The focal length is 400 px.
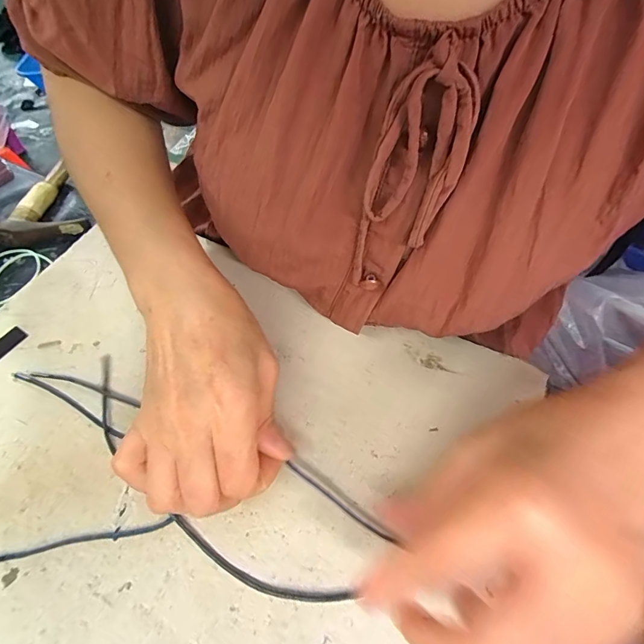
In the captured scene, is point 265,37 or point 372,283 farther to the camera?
point 372,283

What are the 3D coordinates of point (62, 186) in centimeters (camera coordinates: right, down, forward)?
(-29.9, -15.7, 42.8)

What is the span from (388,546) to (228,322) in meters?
0.15

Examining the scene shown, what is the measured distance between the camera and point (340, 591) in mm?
216

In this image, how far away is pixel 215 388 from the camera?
0.19m

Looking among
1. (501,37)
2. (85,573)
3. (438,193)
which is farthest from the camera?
(85,573)

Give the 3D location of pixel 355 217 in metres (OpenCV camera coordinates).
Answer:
(0.017, -0.056, 0.211)

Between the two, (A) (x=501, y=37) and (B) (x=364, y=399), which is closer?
(A) (x=501, y=37)

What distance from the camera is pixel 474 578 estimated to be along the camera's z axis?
0.15 metres

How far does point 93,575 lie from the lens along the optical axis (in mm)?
215

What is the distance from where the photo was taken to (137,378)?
0.28 m

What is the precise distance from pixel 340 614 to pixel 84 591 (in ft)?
0.44

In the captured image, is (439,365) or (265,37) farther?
(439,365)

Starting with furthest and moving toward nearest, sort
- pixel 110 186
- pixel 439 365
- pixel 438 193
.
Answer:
pixel 439 365, pixel 110 186, pixel 438 193

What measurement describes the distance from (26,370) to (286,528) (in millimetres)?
213

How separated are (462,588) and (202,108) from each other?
245 mm

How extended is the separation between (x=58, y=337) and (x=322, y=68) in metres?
0.27

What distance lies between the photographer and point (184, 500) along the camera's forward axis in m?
0.20

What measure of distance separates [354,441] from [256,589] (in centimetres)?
9.5

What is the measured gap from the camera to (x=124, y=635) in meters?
0.20

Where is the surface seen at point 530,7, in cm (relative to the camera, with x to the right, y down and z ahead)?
(7.2, -10.9, 13.8)

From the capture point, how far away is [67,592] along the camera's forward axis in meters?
0.21

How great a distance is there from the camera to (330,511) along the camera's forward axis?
0.777 feet
